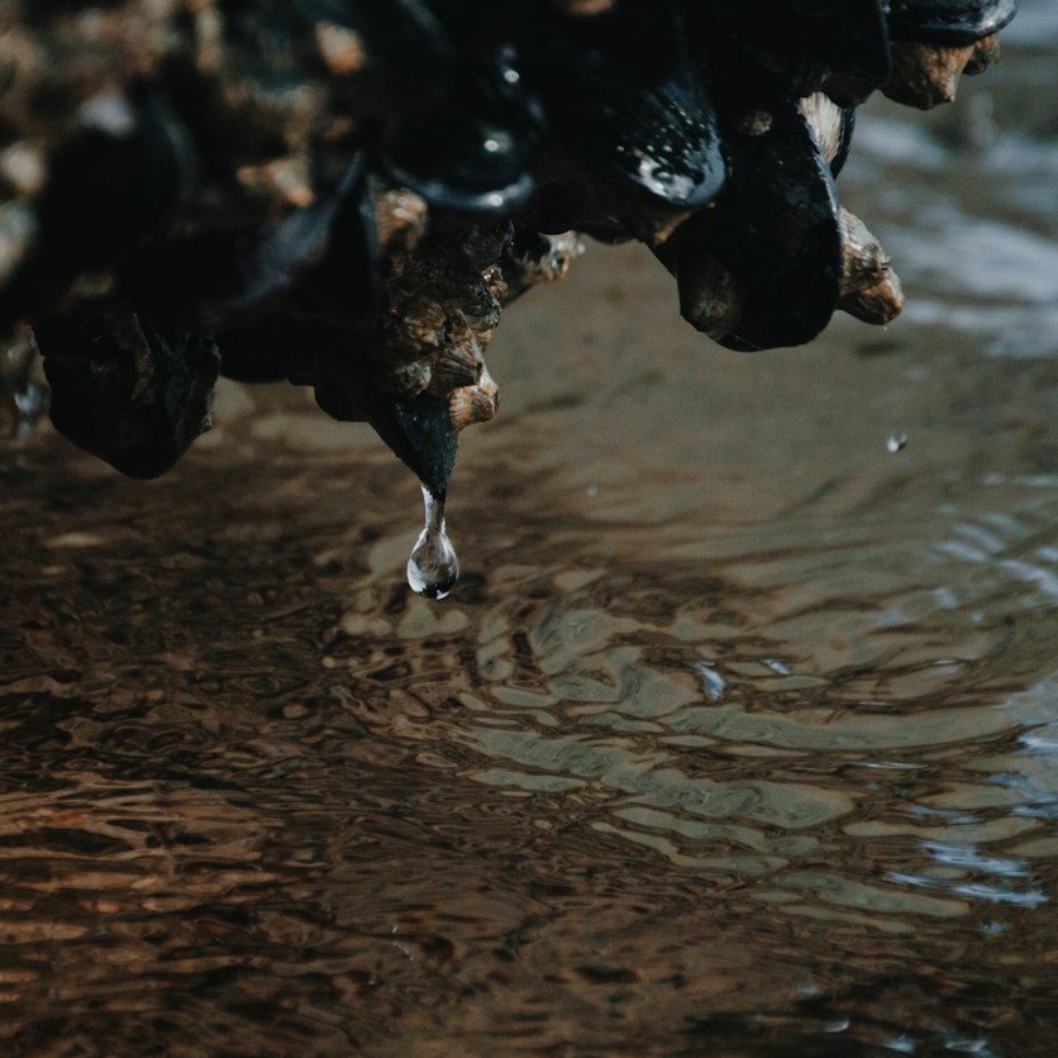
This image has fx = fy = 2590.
For this image, is the black shell near (772, 234) less than 30 centimeters away from the camera? True or false?
Answer:
True
Quick one: depth of the hanging water droplet near (433, 554)?
Answer:
31.0 centimeters
In this image, is the spot at pixel (70, 275) over 9 centimeters away from the camera? True or false?
Answer:
True
